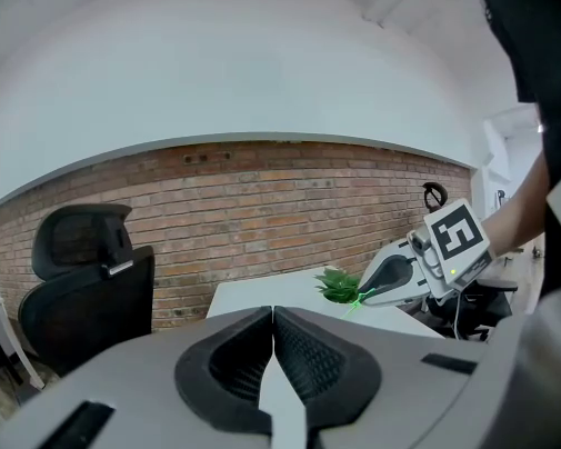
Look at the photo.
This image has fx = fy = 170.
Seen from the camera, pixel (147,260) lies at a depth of 50.6 cm.
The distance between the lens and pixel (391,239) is 110.0 cm.
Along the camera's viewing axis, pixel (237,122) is 64.9 cm out.
